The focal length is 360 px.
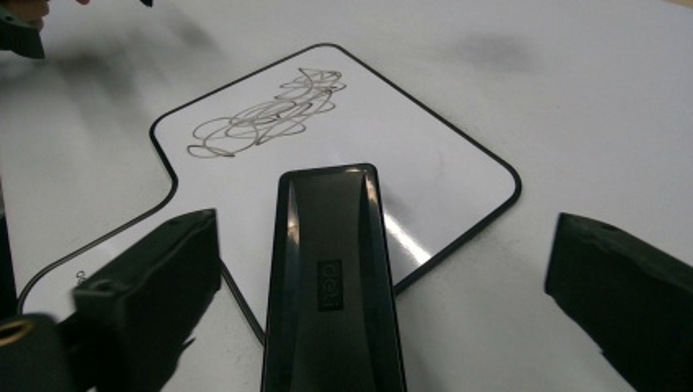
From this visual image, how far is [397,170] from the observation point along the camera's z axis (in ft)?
0.682

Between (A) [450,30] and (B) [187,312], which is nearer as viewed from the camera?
(B) [187,312]

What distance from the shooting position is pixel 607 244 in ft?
0.241

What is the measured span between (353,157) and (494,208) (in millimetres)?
85

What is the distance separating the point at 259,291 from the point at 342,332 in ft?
0.193

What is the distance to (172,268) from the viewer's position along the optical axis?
0.069 meters

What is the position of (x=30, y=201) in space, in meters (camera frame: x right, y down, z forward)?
(-0.204, 0.004, 0.228)

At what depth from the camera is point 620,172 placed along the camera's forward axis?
19.8 cm

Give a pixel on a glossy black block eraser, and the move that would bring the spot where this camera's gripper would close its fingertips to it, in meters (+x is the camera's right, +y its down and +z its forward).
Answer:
(330, 276), offset (-0.015, 0.026, 0.029)

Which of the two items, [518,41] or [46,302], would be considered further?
[518,41]

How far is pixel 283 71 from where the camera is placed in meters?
0.280

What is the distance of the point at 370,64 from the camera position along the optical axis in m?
0.281

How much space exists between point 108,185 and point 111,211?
0.024 m

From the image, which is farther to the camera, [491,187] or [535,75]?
[535,75]

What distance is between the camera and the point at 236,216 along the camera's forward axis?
7.84 inches

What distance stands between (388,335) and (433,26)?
0.274m

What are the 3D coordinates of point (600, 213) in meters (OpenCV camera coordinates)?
(0.133, 0.009, 0.184)

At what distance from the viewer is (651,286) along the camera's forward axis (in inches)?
2.52
